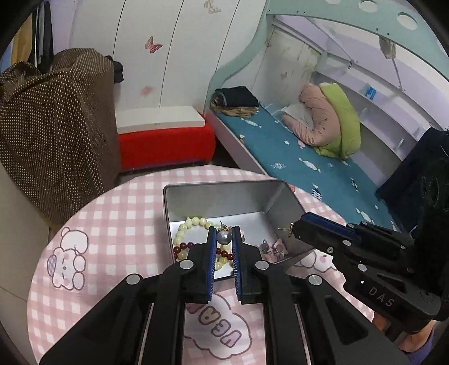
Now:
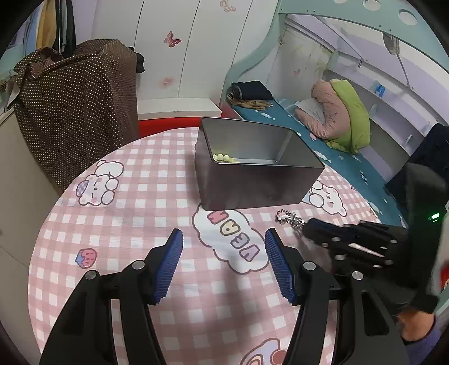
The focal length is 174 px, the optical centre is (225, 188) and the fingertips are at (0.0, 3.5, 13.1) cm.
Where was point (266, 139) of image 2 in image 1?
[252, 193]
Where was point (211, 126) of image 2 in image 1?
[177, 196]
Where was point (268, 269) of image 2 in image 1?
[250, 352]
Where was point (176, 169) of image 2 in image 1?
[144, 242]
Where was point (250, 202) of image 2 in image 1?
[231, 282]
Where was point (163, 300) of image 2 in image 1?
out of view
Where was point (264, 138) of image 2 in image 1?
[250, 193]
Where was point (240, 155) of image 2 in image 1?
[218, 214]
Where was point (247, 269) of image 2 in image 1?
[229, 354]
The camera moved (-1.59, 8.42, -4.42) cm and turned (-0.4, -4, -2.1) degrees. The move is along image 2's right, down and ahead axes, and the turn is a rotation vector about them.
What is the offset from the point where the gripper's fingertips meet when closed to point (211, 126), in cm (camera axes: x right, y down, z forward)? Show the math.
Match in image 1: (177, 196)
Lens distortion: small
With the camera's turn undone = (177, 196) rotated by (0.4, 4, 2.1) degrees = (190, 193)
Shift in y = 193 - 126 = 67 px
Pixels from centre = 193 - 188 = 5 px
Depth = (focal length * move down - pixels from centre * move ahead) / shift = (174 * 8.42 - 5 * (-4.42)) / 67 = (1465.08 - (-22.1)) / 67 = 1487.18 / 67 = 22.2 cm
Right of the camera ≈ -1.9 cm
Down from the camera ≈ -8.2 cm
From the fingertips = (right, down, depth) - fingertips = (-1.9, -8.2, 22.2) - (0.0, 3.5, 13.1) = (-1.9, -11.7, 9.1) cm
If I closed now, would that point be between the fingertips? no
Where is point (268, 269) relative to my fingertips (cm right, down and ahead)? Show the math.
Match in image 1: (250, 352)
Lens distortion: too large to triangulate
Estimated depth ≈ 16.1 cm
Right of the camera ≈ 4.4 cm
Down from the camera ≈ 8.4 cm
From the fingertips = (right, down, depth) - fingertips = (4.4, 8.4, 16.1) - (0.0, 3.5, 13.1) = (4.4, 4.9, 3.0) cm
If I closed now, would that point be between the fingertips? no
